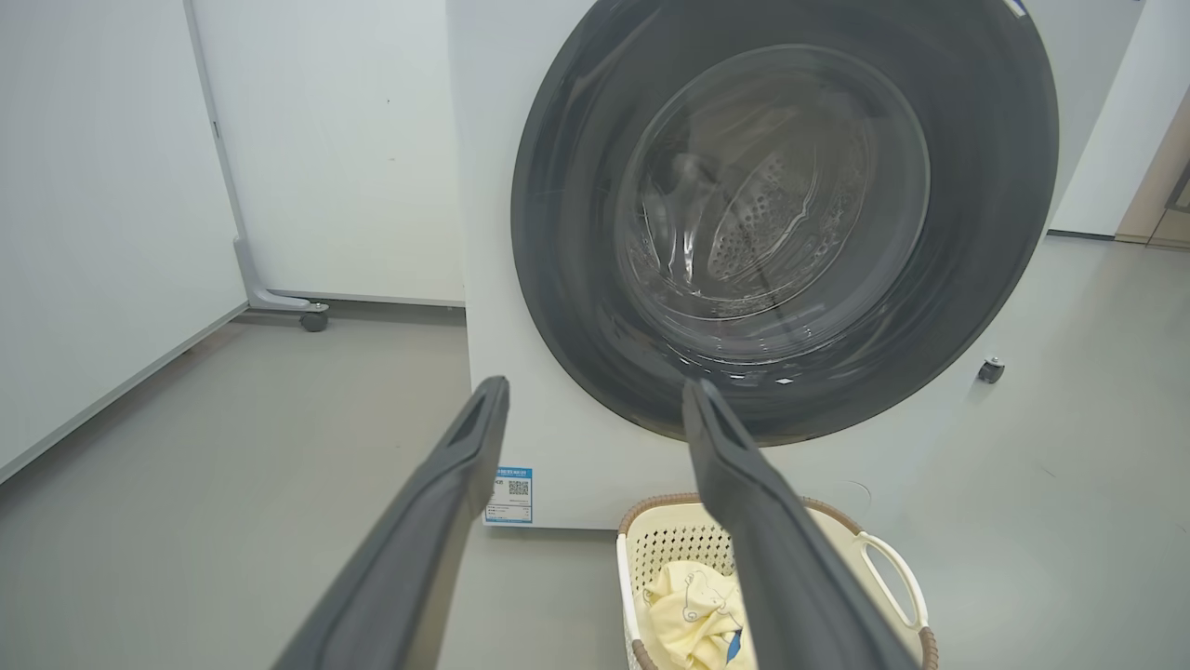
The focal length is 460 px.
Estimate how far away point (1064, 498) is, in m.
0.763
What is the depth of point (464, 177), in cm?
40.2
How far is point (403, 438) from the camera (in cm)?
80.3
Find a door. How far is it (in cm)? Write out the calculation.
Position in the image: (575, 168)
Opposite edges: (511, 222), (1043, 222)
Size in the image = 1043 - 511 = 532 px
Physical size ≈ 46.2 cm
Depth = focal length × physical size / size in the image = 460 × 46.2 / 532 = 39.9 cm
